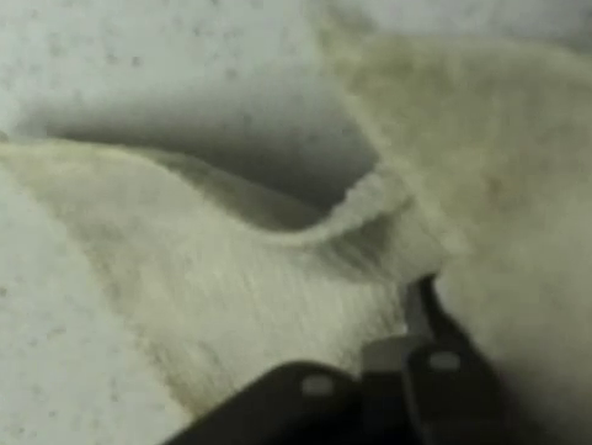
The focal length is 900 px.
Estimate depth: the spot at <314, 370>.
12.3 cm.
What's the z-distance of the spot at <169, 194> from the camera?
Roughly 17.0 cm.
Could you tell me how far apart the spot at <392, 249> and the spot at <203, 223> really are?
Just about 3.6 cm.
